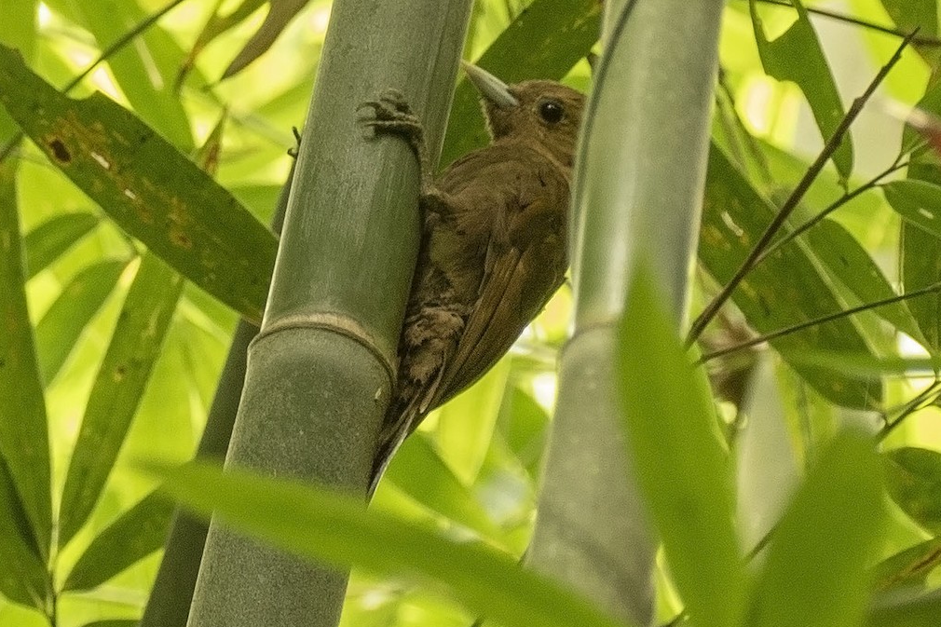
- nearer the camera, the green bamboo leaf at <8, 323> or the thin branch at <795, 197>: the thin branch
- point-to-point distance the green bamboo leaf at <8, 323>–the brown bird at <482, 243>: 23.1cm
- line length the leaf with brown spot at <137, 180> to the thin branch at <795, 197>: 30.3cm
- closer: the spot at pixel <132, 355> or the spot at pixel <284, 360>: the spot at pixel <284, 360>
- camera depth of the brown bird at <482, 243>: 112.4cm
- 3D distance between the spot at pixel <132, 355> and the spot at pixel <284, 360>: 28.0cm
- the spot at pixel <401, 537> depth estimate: 62.4cm
